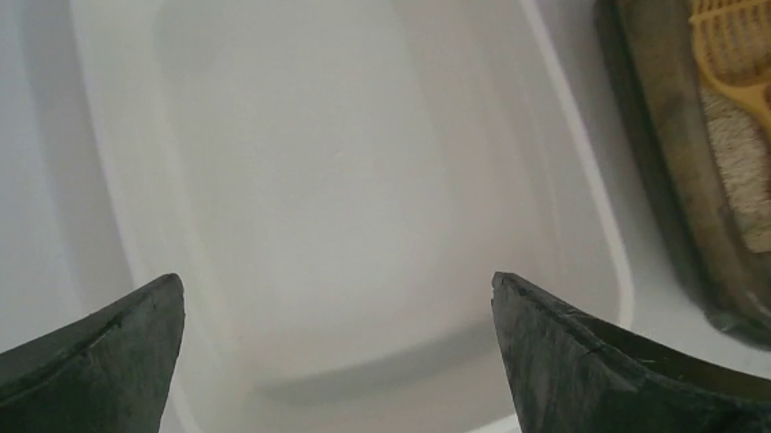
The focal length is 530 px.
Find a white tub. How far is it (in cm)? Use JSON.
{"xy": [342, 136], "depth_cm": 45.9}
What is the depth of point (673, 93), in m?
0.37
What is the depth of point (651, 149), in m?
0.39
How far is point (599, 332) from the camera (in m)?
0.10
